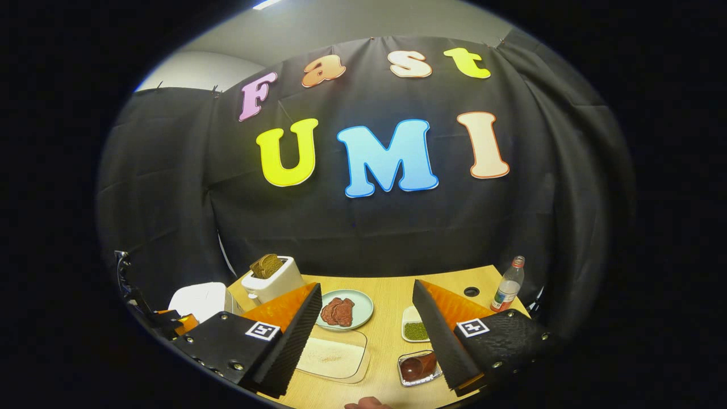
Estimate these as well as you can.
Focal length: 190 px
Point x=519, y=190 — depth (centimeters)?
The range from the camera to point x=519, y=190 is 53.9 cm.

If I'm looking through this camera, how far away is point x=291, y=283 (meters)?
In camera coordinates, point x=291, y=283 has a depth of 0.540 m.

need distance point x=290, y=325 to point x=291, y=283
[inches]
The vector from point x=290, y=325 to point x=291, y=283 has a length of 21.9 in.

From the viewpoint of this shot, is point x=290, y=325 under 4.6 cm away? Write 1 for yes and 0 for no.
0

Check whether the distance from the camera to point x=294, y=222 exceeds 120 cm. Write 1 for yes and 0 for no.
0

